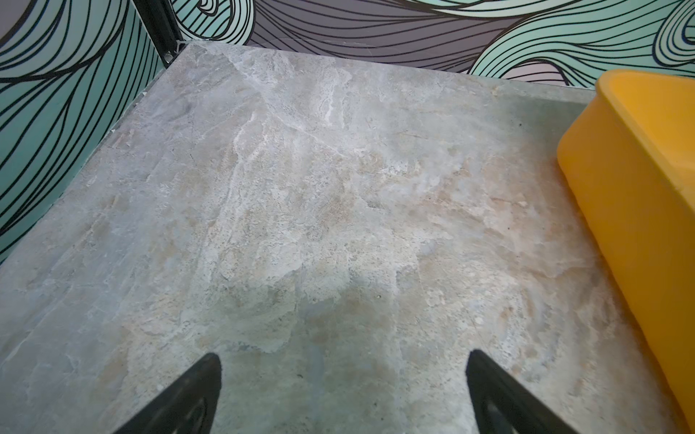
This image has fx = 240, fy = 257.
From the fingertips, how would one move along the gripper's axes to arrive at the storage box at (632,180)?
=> I can touch the storage box at (632,180) with my fingertips by moving 8.0 in to the right, 1.4 in up and 4.0 in forward.
